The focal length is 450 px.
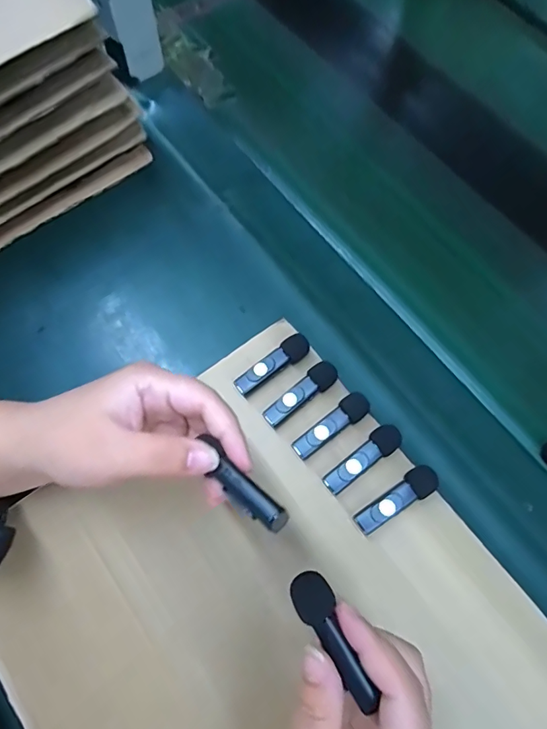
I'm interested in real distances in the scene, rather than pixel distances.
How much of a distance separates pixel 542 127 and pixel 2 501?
0.815 m

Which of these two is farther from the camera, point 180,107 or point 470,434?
point 180,107

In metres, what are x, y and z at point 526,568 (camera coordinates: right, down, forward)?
(0.176, 0.142, 0.313)

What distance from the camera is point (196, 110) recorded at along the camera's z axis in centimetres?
44.8

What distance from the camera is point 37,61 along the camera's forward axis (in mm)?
309

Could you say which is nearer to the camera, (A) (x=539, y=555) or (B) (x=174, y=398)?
(B) (x=174, y=398)

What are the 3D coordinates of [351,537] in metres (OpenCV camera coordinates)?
(0.054, 0.120, 0.312)

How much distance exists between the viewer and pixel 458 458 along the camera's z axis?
326 mm

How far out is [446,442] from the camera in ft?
1.080

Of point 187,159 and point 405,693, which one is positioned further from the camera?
point 187,159

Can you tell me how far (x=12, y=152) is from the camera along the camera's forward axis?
346mm

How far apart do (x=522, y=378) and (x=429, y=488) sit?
0.635 feet

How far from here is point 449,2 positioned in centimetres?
59.9

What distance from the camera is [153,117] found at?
0.426 metres

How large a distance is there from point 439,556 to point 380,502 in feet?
0.191

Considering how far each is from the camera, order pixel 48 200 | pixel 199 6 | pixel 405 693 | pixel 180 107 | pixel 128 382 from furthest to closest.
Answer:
pixel 199 6
pixel 180 107
pixel 48 200
pixel 128 382
pixel 405 693

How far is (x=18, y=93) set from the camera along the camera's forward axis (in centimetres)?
31.8

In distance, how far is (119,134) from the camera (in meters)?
0.391

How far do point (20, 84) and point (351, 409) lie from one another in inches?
12.88

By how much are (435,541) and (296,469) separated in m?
0.108

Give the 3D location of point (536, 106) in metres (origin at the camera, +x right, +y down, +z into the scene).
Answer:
(0.382, -0.374, 0.651)

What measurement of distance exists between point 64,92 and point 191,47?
218 millimetres

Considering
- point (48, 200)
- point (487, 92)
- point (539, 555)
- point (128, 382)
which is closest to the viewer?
point (128, 382)
